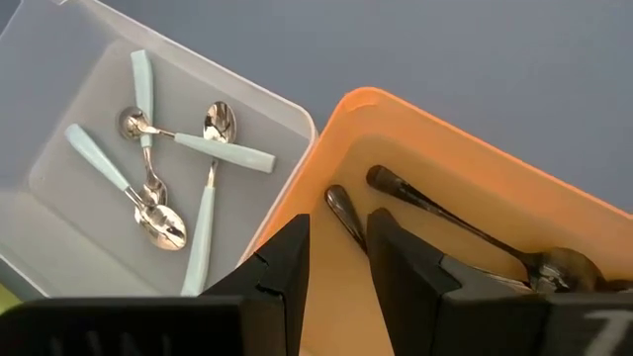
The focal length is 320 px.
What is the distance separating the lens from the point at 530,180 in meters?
0.173

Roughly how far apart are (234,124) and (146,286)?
0.496 ft

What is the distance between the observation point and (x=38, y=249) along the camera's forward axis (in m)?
0.283

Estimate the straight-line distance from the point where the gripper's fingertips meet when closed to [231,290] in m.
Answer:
0.057

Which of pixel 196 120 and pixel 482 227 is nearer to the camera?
pixel 482 227

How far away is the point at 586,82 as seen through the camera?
8.81 inches

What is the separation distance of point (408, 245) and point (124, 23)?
0.309 m

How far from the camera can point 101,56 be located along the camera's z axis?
0.301 m

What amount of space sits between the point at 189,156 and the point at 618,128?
0.318m

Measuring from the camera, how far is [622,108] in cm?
21.8

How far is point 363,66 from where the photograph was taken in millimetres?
254

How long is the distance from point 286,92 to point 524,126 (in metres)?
0.180

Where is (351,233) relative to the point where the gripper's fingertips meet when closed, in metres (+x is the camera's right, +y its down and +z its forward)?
(0.015, 0.022, 0.125)

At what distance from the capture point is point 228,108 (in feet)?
0.846

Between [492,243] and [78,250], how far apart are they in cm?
33.3

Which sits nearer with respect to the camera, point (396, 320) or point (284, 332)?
point (284, 332)

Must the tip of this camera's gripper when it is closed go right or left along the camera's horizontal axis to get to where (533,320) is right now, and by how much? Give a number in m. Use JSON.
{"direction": "right", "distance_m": 0.016}

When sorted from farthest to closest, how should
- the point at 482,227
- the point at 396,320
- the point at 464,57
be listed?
the point at 464,57
the point at 482,227
the point at 396,320

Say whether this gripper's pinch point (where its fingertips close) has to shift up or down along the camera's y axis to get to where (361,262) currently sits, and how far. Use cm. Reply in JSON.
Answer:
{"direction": "down", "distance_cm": 4.3}

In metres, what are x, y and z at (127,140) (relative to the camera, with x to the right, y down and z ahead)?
(-0.168, -0.033, 0.282)

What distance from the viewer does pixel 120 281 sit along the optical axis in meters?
0.266

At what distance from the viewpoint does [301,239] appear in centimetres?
8.3

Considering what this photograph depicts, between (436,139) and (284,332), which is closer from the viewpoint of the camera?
(284,332)

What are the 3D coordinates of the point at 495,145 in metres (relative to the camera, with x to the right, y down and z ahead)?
(0.129, -0.023, 0.229)

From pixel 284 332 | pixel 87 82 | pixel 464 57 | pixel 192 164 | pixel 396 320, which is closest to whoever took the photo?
pixel 284 332

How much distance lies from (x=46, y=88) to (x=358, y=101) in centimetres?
27.8

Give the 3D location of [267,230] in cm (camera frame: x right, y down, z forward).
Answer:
(-2.9, 3.1, 18.7)
